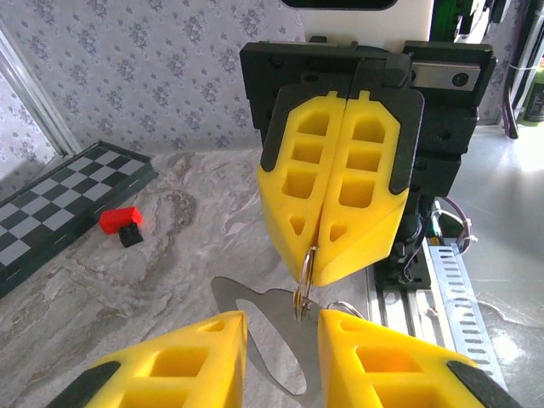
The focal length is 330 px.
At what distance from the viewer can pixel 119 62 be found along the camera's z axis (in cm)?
70.8

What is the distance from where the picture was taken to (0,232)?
1.820 feet

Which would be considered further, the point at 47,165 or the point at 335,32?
the point at 47,165

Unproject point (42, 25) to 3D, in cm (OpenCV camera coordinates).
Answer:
(-47.8, -36.5, 67.3)

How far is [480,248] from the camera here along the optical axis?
46.2 cm

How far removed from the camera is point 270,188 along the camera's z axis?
113mm

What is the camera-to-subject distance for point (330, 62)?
0.132 meters

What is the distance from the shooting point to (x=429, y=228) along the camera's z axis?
50.1 centimetres

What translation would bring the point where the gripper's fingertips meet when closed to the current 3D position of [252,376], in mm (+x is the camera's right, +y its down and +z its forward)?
(-29, 160, 284)

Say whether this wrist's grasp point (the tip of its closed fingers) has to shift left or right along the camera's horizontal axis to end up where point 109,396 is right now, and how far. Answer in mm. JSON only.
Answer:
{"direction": "left", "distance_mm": 29}

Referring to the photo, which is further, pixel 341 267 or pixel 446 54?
pixel 446 54

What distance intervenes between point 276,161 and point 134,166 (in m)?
0.608

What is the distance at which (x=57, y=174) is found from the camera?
667 mm

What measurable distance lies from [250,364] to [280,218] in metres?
0.334

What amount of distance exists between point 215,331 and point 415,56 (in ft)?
0.421

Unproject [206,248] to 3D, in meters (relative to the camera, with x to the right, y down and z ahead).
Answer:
(-0.109, 0.069, 0.526)

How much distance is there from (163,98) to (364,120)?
728 mm

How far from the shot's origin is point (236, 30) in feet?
2.086

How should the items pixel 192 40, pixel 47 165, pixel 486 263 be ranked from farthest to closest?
pixel 47 165
pixel 192 40
pixel 486 263

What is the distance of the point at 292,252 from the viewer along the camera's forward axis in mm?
105

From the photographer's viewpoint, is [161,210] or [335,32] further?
[161,210]

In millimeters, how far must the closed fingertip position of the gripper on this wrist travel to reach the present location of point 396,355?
33

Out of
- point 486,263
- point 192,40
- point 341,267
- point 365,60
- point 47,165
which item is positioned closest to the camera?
point 341,267

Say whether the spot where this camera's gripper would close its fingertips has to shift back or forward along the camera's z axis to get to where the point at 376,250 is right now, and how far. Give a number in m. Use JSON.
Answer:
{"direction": "forward", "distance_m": 0.019}

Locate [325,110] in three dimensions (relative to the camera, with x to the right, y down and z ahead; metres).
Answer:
(0.018, -0.034, 0.120)

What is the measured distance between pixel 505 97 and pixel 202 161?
61.2 cm

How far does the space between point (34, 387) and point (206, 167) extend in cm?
44.3
